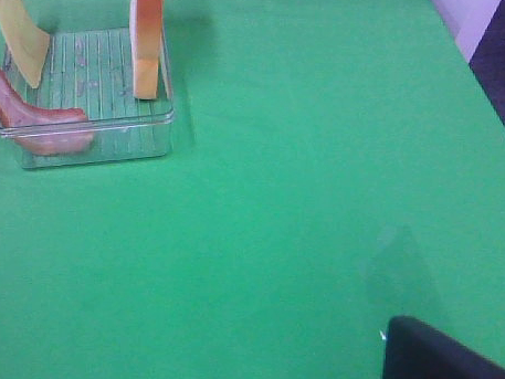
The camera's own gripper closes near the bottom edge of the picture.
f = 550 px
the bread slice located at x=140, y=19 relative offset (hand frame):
0.017 metres left / 0.064 metres up / 0.343 metres forward.
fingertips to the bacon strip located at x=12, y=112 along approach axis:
0.320 metres.
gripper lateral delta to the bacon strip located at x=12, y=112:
0.114 metres left.
